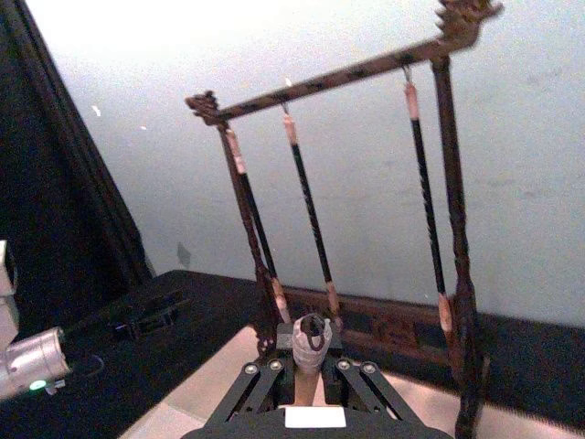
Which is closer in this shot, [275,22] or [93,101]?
[275,22]

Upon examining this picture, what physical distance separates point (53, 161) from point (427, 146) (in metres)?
0.935

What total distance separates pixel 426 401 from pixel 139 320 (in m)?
0.333

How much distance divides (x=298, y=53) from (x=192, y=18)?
0.732 feet

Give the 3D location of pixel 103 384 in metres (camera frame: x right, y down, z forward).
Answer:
(-0.294, 0.259, 0.561)

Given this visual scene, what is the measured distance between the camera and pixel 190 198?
813 millimetres

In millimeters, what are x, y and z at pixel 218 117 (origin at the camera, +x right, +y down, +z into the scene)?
(-83, -118, 413)

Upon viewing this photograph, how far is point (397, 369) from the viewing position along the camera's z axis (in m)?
0.430

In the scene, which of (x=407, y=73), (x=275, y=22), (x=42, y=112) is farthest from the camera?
(x=42, y=112)

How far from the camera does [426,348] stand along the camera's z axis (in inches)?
14.38

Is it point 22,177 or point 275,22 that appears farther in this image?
point 22,177

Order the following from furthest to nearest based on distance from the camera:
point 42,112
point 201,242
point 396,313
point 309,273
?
point 42,112 > point 201,242 > point 309,273 > point 396,313

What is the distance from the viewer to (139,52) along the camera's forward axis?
0.715 metres

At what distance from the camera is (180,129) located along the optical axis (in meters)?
0.734

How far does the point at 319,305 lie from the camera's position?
0.432 metres

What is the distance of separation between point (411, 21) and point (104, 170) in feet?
2.902

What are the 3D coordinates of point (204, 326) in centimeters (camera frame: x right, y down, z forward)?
(-15.5, 19.1, 64.7)

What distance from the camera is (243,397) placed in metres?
0.121

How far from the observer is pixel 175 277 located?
0.923 metres

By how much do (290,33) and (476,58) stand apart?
249 millimetres

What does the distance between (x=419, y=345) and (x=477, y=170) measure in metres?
0.215

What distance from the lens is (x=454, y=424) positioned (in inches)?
13.58

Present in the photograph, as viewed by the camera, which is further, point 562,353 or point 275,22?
point 275,22
